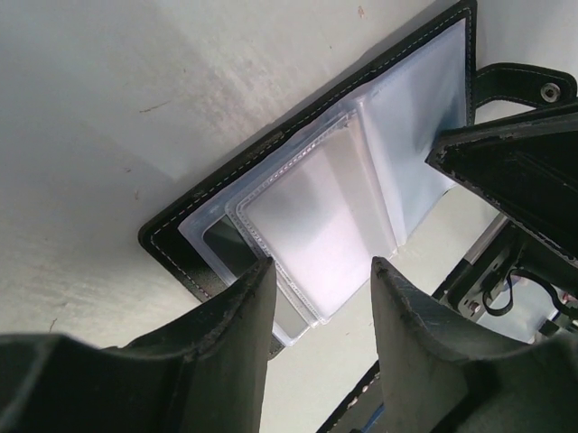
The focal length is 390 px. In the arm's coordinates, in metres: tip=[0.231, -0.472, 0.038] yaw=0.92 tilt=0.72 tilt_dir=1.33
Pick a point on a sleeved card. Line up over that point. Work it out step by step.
Sleeved card: at (320, 225)
Spot straight below the gripper: (295, 241)
Gap right in the picture ~ 0.013 m
Gap up in the picture ~ 0.002 m
Picture right, in the arm's axes = (cos(yaw), sin(yaw)) = (cos(0.92), sin(0.92)) = (0.606, 0.796)
Picture up, in the arm's axes = (-sin(yaw), cos(yaw)) = (-0.796, 0.606)
Move = gap right * picture right + gap up * picture up = 0.013 * (0.606, 0.796) + 0.002 * (-0.796, 0.606) = (0.006, 0.012) m
Goal = tip + move = (0.231, -0.472) + (0.006, 0.012) = (0.237, -0.460) m
Length of the move = sqrt(0.006**2 + 0.012**2) = 0.013 m
Lined up before the move (within 0.02 m)? 0.013 < 0.02, so yes
